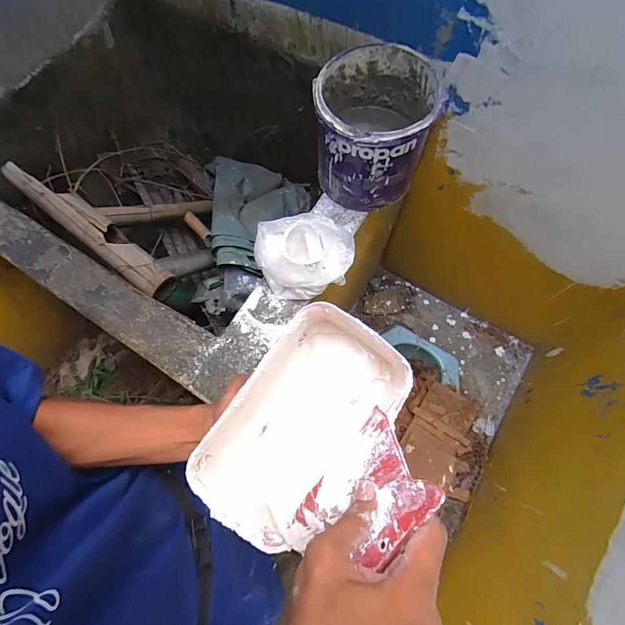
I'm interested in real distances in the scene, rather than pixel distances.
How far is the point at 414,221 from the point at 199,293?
0.711 m

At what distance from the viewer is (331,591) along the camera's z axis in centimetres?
21.4

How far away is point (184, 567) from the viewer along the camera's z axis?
1.252ft

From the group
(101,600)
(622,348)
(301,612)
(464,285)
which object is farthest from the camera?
(464,285)

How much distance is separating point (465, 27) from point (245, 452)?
0.731m

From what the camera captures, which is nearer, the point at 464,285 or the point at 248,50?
the point at 248,50

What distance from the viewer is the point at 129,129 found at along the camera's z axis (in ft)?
4.030

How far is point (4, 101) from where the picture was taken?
31.33 inches

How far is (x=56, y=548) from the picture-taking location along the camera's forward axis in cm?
28.2

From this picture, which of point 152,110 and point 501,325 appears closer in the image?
point 152,110

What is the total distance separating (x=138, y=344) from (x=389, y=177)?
50.6cm

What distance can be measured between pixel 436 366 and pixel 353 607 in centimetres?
120.6

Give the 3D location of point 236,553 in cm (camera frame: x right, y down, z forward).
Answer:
(-10.0, 31.6, 48.9)

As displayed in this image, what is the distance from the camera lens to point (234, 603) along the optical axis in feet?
1.500

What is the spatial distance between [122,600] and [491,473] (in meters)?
1.155

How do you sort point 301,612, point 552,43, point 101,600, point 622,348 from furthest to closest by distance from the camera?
point 622,348
point 552,43
point 101,600
point 301,612

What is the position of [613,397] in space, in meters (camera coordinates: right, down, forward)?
(0.668, 0.189, 0.860)

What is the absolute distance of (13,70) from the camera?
782 millimetres

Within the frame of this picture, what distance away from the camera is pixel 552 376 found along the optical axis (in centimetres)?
115.2

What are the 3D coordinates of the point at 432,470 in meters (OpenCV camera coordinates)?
(0.371, 0.491, 1.178)

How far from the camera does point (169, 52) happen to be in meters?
1.011

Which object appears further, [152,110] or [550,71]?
[152,110]

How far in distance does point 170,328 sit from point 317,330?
14.70 inches
